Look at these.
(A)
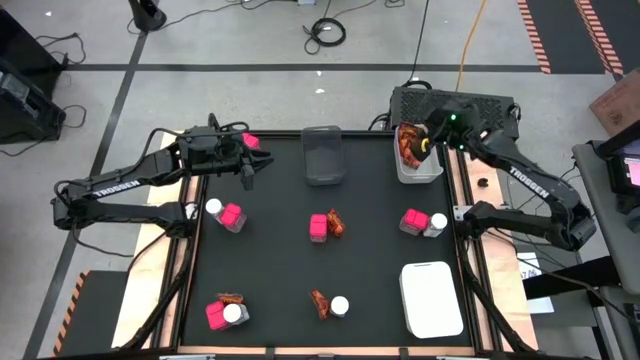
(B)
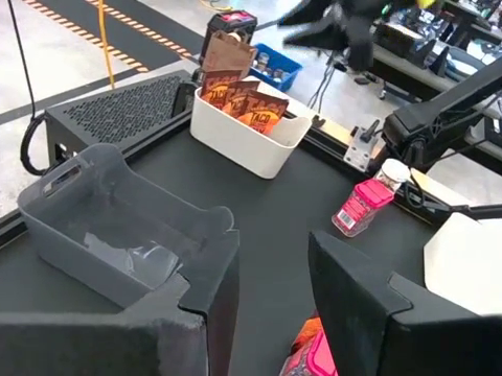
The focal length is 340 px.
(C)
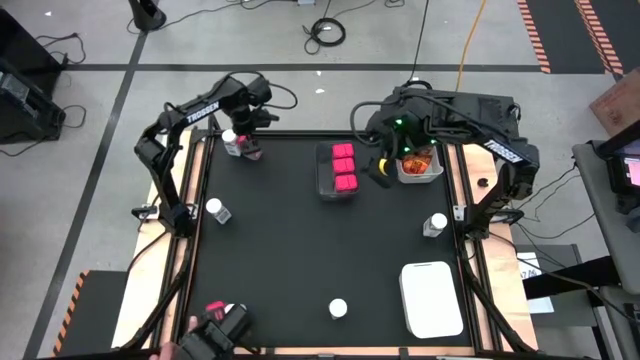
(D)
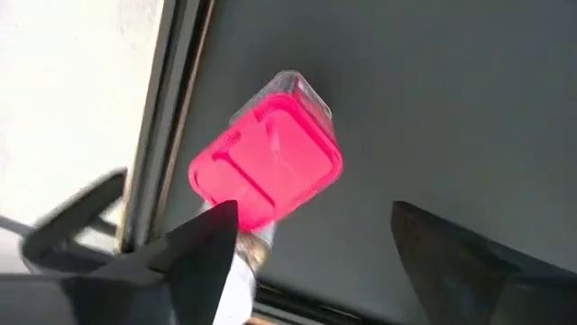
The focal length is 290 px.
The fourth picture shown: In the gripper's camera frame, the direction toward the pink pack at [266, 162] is up.
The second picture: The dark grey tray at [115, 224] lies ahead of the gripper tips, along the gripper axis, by thirty centimetres.
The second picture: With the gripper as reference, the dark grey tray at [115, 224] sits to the left.
